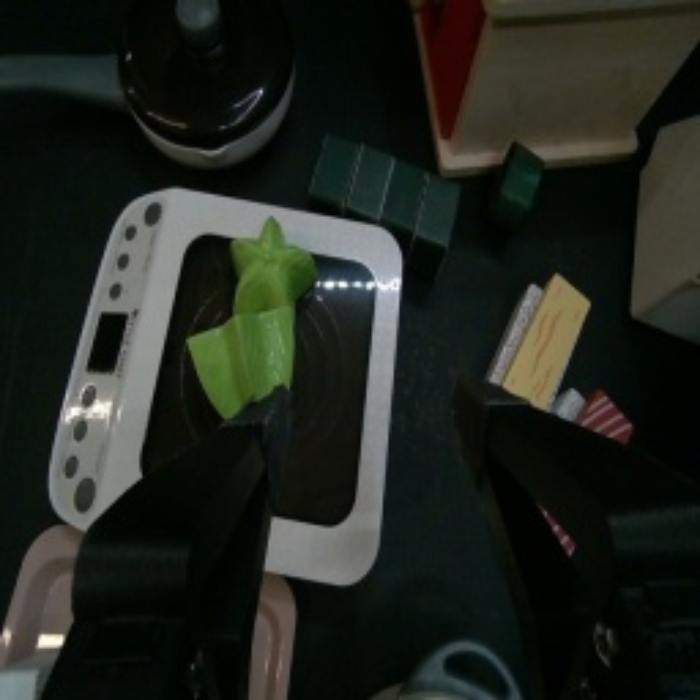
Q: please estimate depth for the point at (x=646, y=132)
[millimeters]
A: 297
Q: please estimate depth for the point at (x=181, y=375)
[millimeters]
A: 203
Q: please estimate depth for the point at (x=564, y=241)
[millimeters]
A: 277
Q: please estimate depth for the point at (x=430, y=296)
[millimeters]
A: 262
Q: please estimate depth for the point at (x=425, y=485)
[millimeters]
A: 234
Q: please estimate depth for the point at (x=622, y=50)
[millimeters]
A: 235
